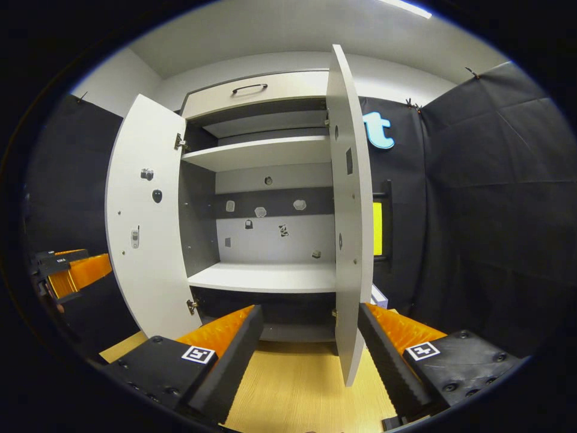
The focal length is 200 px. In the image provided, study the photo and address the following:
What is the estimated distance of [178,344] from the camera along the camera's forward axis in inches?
2.62

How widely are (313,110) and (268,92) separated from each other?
0.173 meters

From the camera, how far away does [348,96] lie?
0.196 meters

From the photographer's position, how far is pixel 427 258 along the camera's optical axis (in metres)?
0.817

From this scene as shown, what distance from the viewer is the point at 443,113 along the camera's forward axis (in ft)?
2.065

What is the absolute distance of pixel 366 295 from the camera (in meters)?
0.198

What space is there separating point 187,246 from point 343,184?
51.6 centimetres

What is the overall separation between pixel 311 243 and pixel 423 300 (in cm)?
80.2

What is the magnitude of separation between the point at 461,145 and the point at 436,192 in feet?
1.078

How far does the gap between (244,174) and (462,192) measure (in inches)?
38.78

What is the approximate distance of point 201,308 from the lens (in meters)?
0.552

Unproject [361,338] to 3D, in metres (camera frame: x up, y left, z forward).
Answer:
(-0.192, -0.096, 0.201)

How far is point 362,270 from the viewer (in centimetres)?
19.8

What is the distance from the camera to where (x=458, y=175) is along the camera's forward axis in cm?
62.4

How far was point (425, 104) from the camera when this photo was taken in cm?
83.9

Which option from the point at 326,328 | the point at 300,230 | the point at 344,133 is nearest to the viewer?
the point at 344,133

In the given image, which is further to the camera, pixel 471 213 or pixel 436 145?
pixel 436 145

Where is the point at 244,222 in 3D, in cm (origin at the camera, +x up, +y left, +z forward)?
(-2.7, 17.1, 74.0)

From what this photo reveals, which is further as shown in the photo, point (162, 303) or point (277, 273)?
point (277, 273)

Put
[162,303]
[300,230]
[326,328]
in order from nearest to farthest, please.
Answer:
[162,303] < [326,328] < [300,230]

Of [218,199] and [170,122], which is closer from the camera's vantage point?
[170,122]

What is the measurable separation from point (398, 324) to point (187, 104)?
818mm

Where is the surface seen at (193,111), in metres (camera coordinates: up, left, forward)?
(0.404, 0.335, 0.507)
